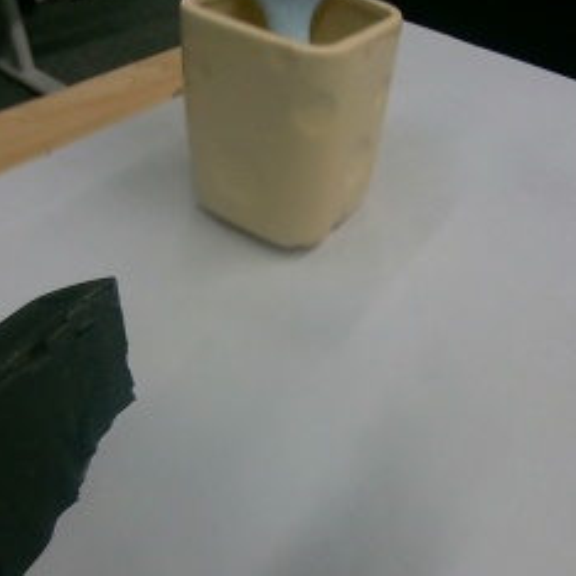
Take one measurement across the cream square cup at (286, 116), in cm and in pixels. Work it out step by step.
Physical size ~ 9.5 cm
Edge pixels: (188, 116), (382, 116)
Size in pixels = 382 - 188 = 194 px
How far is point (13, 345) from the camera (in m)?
0.066
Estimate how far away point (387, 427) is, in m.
0.221
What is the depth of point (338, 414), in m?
0.221
